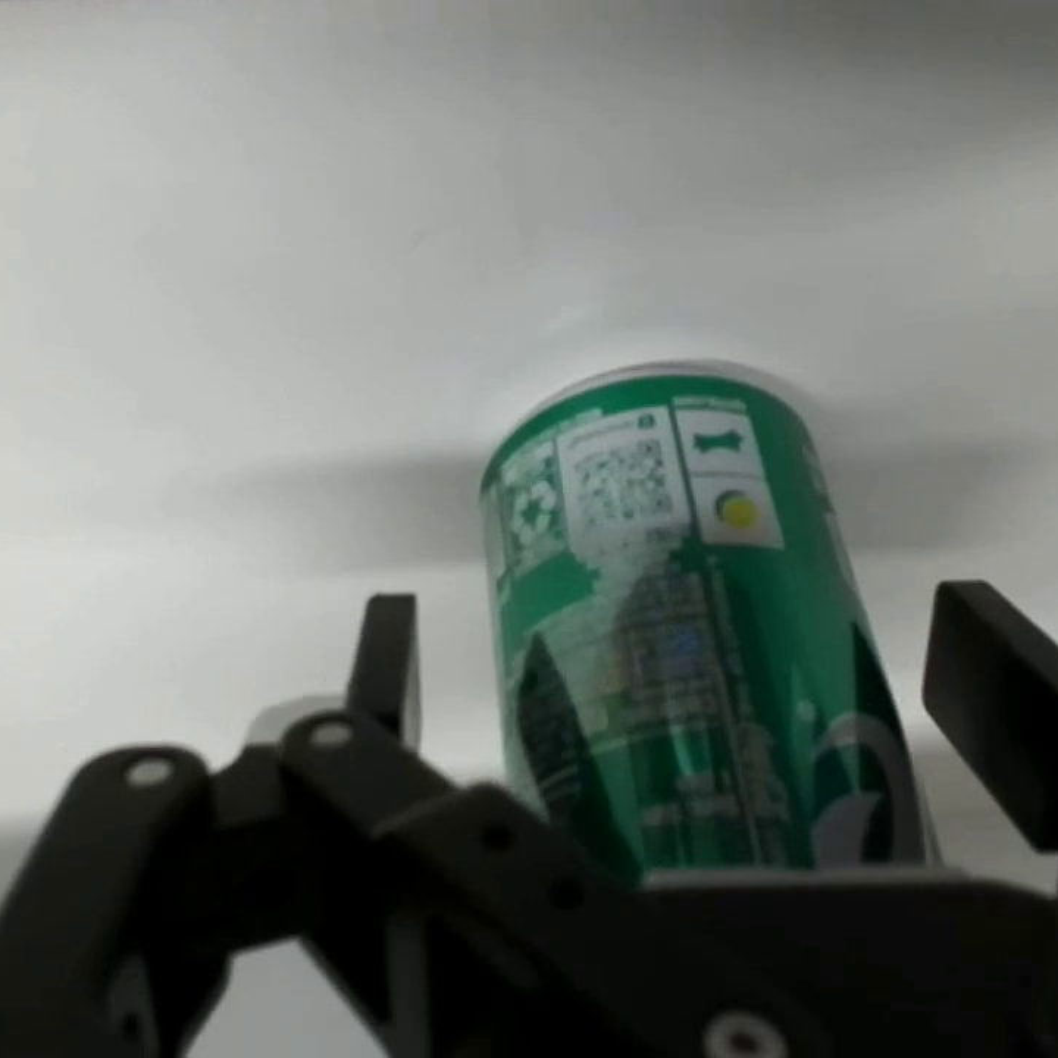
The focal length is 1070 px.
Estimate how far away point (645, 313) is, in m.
0.16
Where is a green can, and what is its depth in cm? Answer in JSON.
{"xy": [686, 631], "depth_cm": 14.1}
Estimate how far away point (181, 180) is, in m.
0.14
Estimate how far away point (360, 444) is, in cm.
18.0
